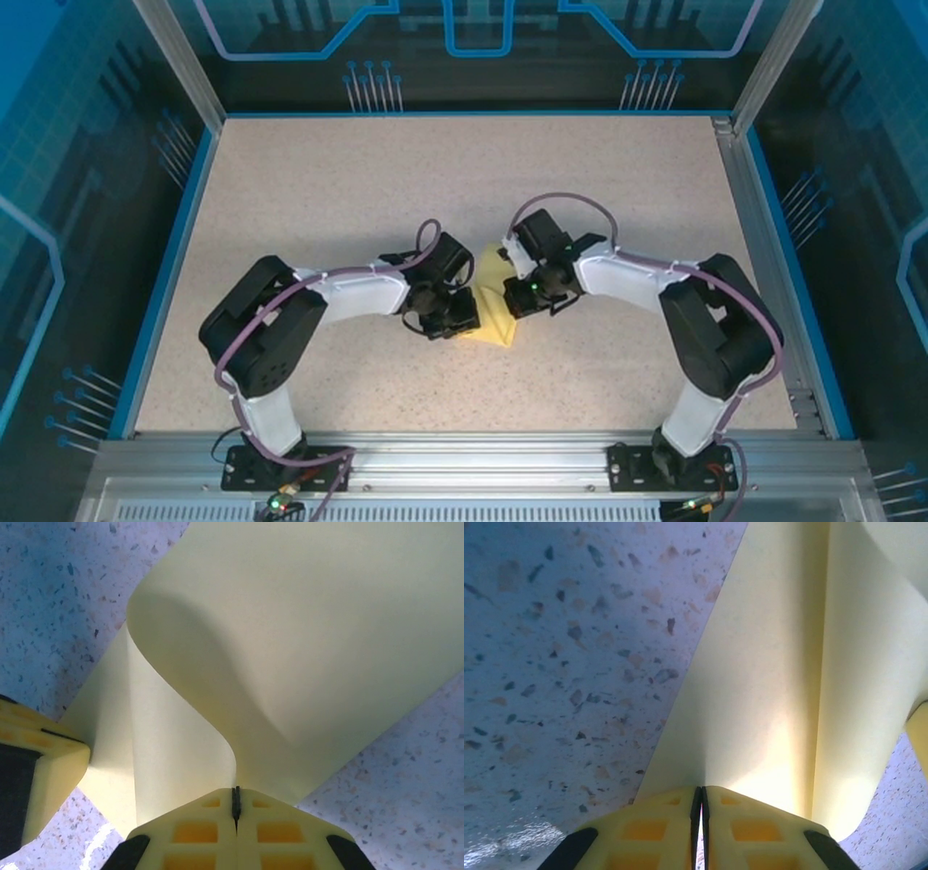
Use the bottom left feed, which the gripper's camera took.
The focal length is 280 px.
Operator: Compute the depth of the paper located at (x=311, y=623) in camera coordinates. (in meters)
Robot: It's about 0.096 m away.
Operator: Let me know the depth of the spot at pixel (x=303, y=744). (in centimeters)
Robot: 10.2 cm, roughly.
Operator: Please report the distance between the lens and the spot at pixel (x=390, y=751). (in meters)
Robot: Close to 0.094 m.
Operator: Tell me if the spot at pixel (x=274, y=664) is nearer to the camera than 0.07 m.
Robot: no
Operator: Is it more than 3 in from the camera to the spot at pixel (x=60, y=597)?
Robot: yes
